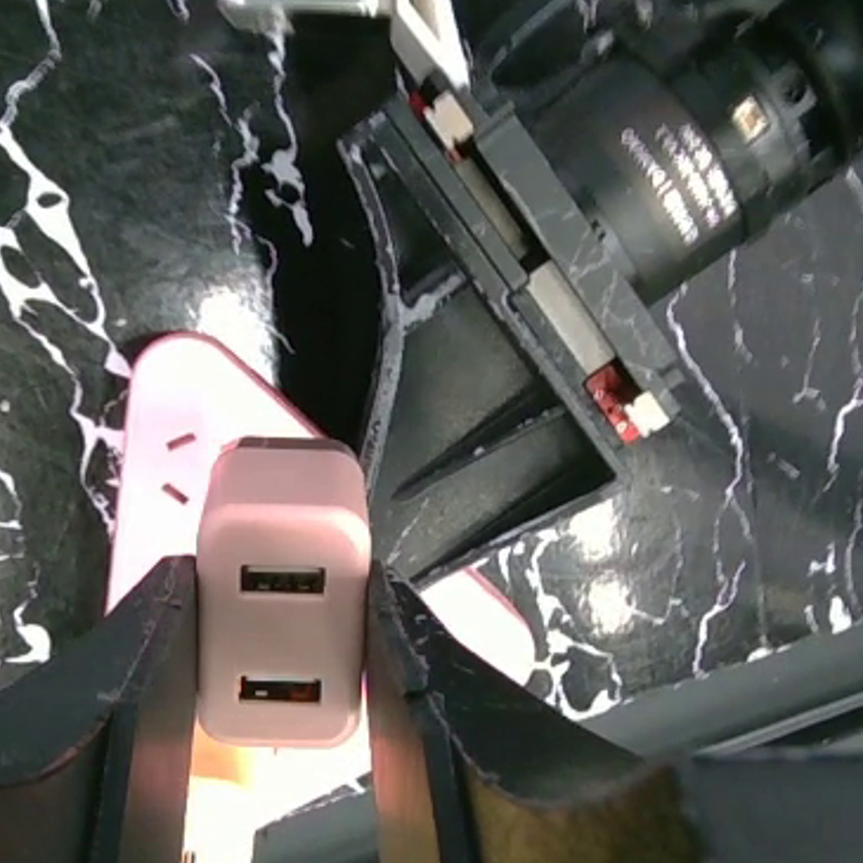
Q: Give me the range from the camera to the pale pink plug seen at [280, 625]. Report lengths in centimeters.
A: 13.8 cm
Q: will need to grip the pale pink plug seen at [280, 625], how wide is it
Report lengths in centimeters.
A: 2.4 cm
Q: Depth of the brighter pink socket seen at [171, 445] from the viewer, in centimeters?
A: 23.6 cm
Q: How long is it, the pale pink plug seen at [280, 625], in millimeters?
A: 51 mm
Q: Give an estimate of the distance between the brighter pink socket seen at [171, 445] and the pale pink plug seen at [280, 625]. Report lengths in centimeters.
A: 10.6 cm
